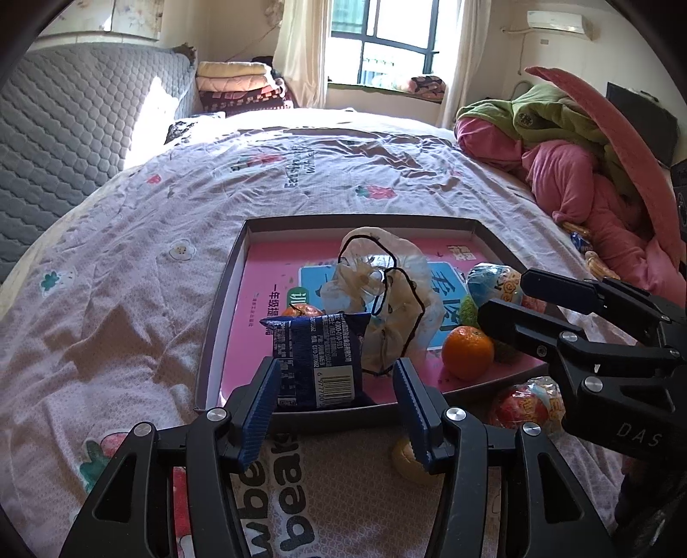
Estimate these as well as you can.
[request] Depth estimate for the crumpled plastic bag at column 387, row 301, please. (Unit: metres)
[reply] 0.180
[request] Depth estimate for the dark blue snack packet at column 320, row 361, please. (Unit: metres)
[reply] 0.144
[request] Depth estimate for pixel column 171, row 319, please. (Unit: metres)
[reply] 0.204
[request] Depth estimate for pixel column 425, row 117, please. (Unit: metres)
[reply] 2.341
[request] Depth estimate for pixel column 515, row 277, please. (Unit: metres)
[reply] 0.170
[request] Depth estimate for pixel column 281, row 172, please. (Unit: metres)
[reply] 0.454
